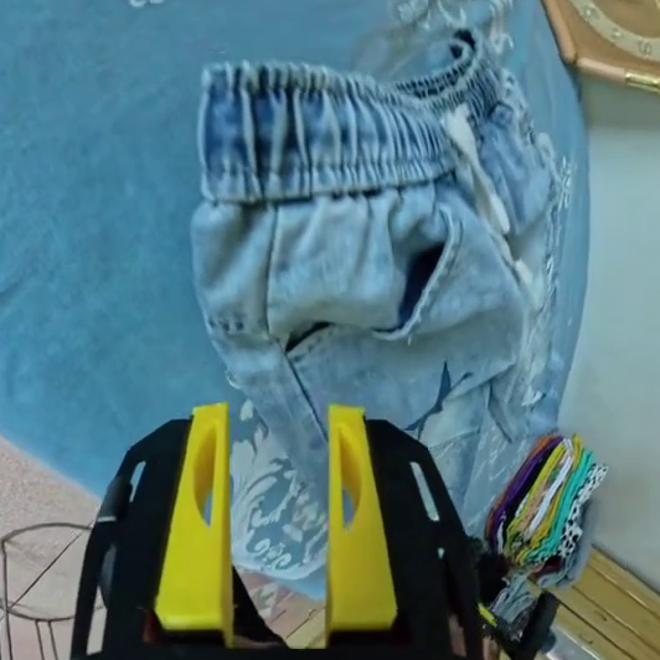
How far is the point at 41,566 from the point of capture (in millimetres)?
704

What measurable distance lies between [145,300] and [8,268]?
9.3cm

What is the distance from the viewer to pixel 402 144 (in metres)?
0.201

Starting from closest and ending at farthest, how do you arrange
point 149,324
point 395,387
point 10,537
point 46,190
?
point 46,190 < point 149,324 < point 395,387 < point 10,537

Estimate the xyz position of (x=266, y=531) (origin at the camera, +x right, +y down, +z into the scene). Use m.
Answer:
(-0.069, 0.227, 0.347)

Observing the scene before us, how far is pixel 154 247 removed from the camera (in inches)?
8.37

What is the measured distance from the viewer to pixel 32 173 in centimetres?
14.9

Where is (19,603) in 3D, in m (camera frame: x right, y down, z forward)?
(-1.103, 0.906, 0.633)

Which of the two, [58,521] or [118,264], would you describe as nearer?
[118,264]

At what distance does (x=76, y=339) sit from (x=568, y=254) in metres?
1.073

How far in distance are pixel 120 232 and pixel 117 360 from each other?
0.280 ft

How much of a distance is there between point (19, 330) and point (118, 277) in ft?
0.238

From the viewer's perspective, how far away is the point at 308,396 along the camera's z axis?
311 millimetres

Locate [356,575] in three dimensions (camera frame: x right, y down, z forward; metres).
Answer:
(0.007, 0.050, 0.061)

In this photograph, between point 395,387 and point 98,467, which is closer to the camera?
point 98,467

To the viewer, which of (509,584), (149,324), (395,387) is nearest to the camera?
(149,324)

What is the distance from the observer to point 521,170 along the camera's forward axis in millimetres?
391

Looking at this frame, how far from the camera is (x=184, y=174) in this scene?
0.215 metres

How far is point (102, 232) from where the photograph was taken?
0.187m

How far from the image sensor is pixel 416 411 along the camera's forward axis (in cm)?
44.6

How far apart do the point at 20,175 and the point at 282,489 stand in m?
0.361

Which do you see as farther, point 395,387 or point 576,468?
point 576,468

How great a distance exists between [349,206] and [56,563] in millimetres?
1344
